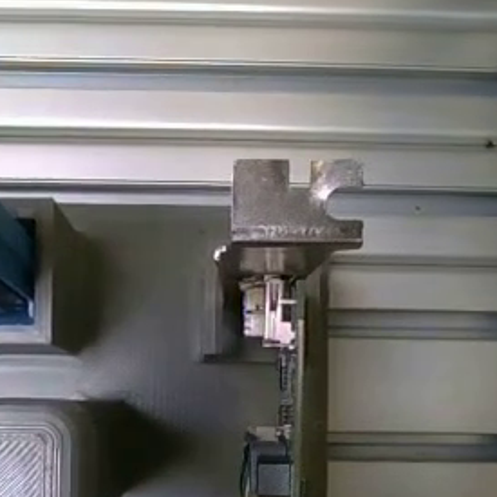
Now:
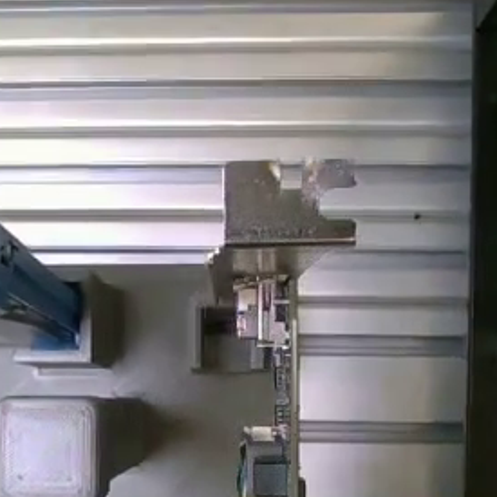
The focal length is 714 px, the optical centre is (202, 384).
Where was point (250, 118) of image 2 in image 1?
[262, 7]
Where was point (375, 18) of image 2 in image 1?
out of view
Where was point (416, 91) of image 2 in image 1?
out of view
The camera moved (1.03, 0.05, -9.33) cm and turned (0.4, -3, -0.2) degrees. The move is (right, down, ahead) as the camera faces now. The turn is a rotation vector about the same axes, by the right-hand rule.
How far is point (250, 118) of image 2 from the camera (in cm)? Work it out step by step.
Same point in image 1: (262, 7)
Lens distortion: small
Without the rotation = (262, 7) rotated by (-0.4, 3, 0.2) degrees = (301, 11)
Parallax in y = 11 - 118 = -107 px
Pixels from centre = 11 - 384 = -373 px
Depth = (focal length * move down - pixels from centre * move ahead) / parallax = (714 * 0.05 - (-373) * (-9.33)) / (-107) = (35.7 - 3480.09) / (-107) = -3444.39 / (-107) = 32.2 cm
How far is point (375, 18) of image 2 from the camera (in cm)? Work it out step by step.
Same point in image 1: out of view, so can't triangulate
Estimated depth: about 31.8 cm
